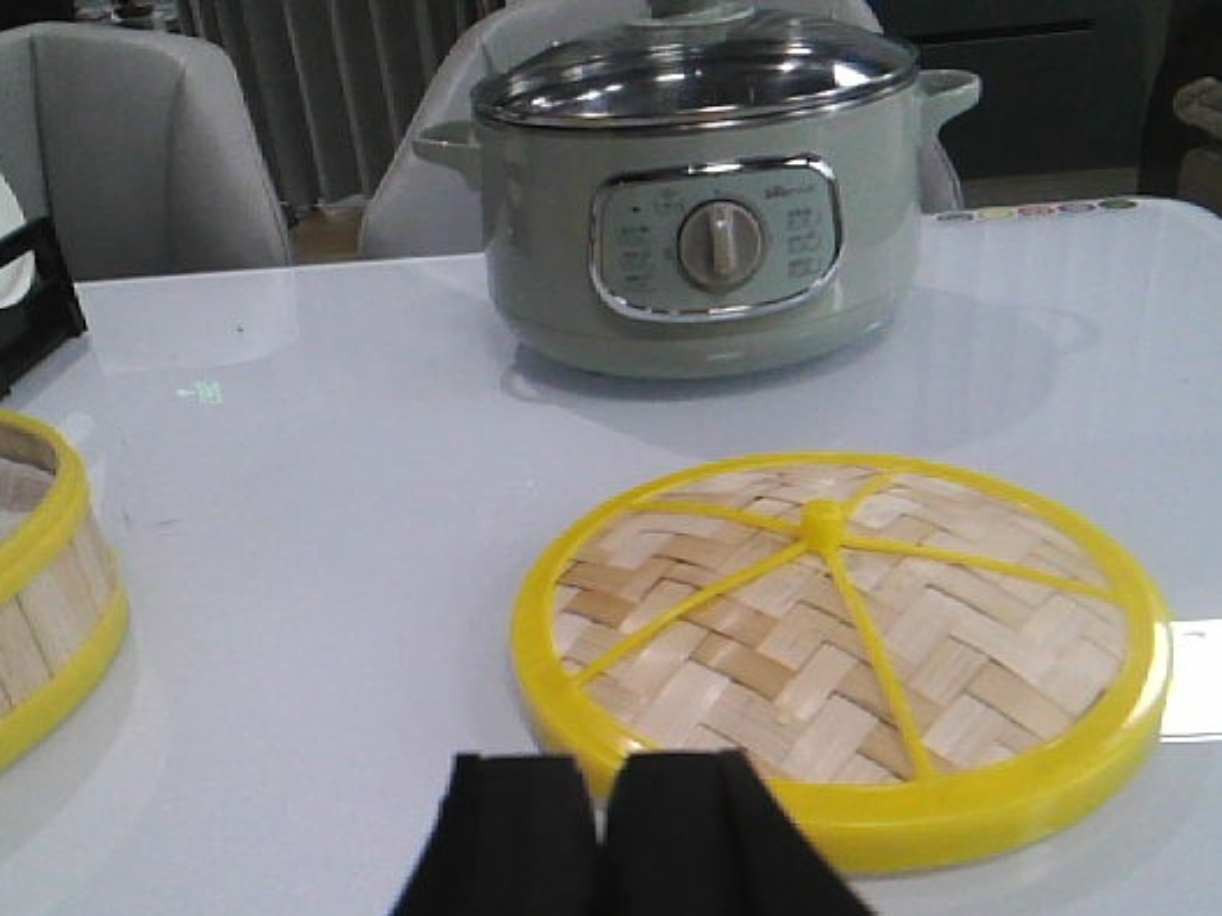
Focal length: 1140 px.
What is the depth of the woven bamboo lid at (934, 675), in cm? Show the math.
Physical size ≈ 21.1 cm
Edge pixels: (524, 585), (1156, 725)
Size in the image = √((1156 - 524)² + (725 - 585)²) = 647 px
Depth = focal length × physical size / size in the image = 1140 × 21.1 / 647 = 37.2 cm
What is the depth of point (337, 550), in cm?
49.7
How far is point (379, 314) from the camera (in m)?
0.760
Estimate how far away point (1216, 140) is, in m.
1.492
